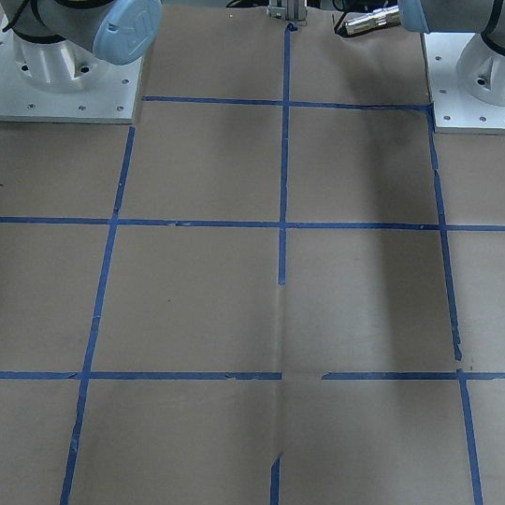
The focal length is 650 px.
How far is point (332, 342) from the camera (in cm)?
88.2
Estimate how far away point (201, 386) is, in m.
0.84
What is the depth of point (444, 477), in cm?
79.7
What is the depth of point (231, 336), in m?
0.87
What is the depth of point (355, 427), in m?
0.82
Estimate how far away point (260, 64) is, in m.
1.14
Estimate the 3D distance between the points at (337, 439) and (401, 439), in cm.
8.1
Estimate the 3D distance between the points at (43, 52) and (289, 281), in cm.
53.6
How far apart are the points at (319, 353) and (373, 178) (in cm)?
31.4
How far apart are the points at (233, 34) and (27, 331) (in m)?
0.63
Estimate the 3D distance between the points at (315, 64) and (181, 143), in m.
0.29
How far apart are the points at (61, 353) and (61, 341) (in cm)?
1.6
